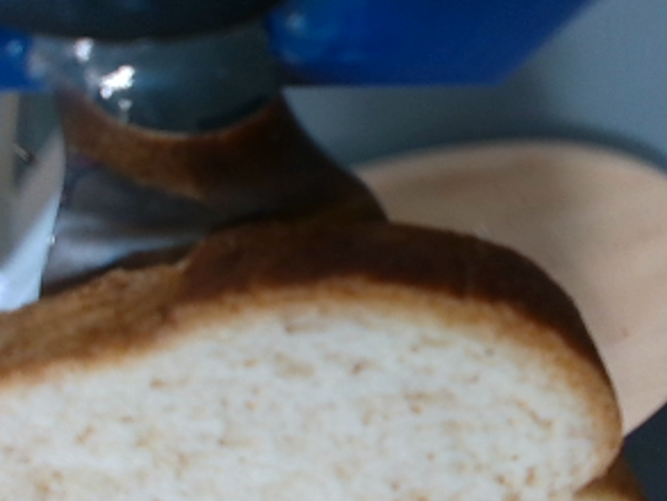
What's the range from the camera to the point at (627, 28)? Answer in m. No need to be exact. approximately 0.16 metres
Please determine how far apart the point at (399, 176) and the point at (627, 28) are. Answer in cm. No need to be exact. approximately 6 centimetres
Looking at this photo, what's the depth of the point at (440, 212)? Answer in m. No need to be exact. approximately 0.16 metres
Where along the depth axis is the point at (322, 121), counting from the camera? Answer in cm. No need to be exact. approximately 17 centimetres
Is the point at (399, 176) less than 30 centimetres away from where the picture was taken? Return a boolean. true
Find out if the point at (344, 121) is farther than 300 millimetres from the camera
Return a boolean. false
